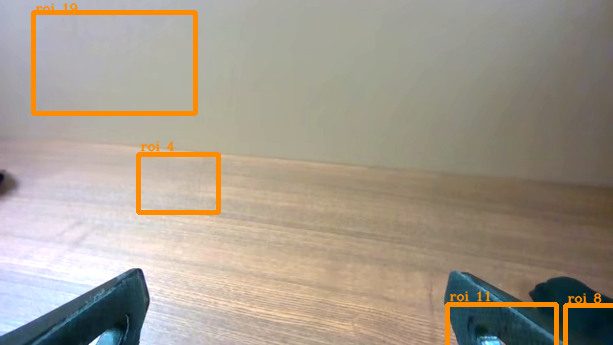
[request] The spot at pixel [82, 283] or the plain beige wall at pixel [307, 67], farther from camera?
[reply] plain beige wall at pixel [307, 67]
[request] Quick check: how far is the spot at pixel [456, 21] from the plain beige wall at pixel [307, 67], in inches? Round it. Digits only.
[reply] 10
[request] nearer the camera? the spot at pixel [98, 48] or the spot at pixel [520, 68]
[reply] spot at pixel [520, 68]
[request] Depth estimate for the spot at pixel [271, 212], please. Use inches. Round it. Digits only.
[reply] 18
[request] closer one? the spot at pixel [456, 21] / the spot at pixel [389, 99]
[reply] spot at pixel [456, 21]
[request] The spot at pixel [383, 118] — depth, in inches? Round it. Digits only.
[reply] 22
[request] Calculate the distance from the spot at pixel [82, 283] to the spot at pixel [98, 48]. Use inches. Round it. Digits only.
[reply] 19
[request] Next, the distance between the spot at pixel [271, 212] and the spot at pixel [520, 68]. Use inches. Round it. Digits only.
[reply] 18
